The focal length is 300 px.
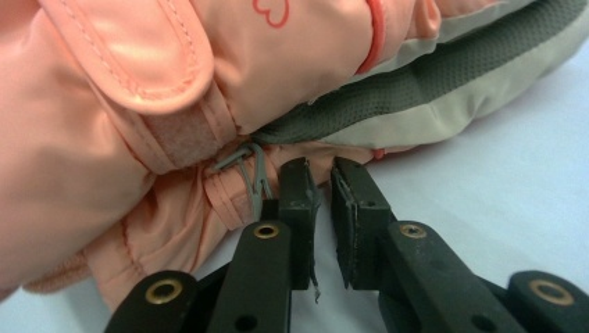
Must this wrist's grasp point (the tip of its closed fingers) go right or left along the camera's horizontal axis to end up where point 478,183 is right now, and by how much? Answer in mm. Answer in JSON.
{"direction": "right", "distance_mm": 59}

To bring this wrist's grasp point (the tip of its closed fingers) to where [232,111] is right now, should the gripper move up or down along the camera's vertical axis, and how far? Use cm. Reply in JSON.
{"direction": "up", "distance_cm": 2.0}

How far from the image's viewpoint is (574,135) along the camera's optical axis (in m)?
0.110

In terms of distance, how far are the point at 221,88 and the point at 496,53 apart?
0.273 ft

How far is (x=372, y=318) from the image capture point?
0.320 feet

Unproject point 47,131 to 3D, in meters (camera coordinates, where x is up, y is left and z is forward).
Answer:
(0.008, 0.053, 0.064)

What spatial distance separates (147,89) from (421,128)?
3.10 inches

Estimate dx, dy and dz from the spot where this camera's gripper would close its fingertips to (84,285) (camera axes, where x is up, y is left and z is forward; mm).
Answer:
(-45, 99, 16)

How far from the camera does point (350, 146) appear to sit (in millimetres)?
97

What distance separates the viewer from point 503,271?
9.7cm

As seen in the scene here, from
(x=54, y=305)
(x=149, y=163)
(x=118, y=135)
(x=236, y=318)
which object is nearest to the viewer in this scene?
(x=236, y=318)

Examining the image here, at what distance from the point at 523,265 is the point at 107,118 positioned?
127 mm

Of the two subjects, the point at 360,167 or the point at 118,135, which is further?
the point at 360,167

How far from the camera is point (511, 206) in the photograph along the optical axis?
104mm

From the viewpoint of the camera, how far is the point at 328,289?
0.300 feet

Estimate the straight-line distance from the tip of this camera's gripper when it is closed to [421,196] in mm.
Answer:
40

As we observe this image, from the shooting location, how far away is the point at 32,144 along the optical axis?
0.063 m

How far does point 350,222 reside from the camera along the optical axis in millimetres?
78

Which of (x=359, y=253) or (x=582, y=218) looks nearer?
(x=359, y=253)

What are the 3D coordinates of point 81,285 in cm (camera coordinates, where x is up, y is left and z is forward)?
(-5.1, 9.1, 12.9)

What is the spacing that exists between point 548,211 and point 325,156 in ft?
0.254

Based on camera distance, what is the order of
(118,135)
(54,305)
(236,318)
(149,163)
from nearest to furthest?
(236,318) < (118,135) < (149,163) < (54,305)

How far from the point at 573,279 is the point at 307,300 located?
81 mm

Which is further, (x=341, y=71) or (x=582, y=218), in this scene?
(x=582, y=218)

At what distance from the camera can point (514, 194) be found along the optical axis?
4.16 inches

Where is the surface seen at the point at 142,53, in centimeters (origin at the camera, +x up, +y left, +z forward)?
(2.4, 3.2, 6.4)

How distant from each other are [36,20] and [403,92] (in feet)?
0.319
